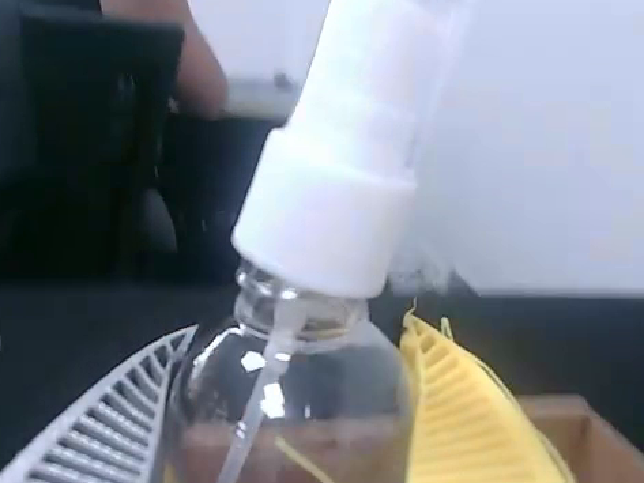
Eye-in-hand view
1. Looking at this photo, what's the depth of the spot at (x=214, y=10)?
Somewhere near 169.2 centimeters.
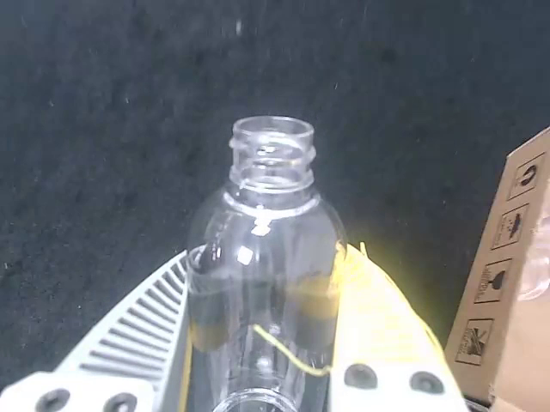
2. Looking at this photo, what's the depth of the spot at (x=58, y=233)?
Somewhere near 21.5 centimeters.
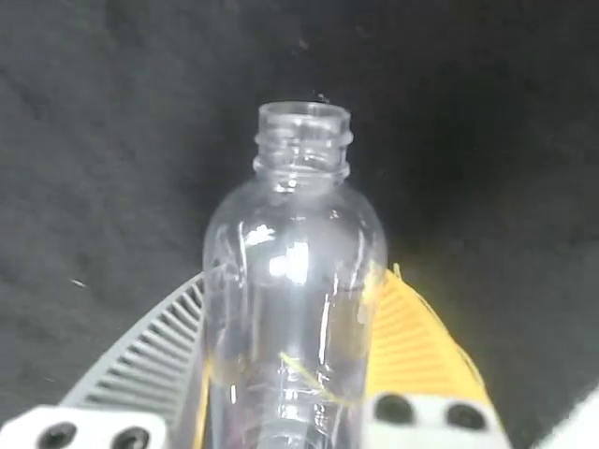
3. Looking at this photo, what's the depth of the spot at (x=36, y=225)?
Somewhere near 11.2 centimeters.
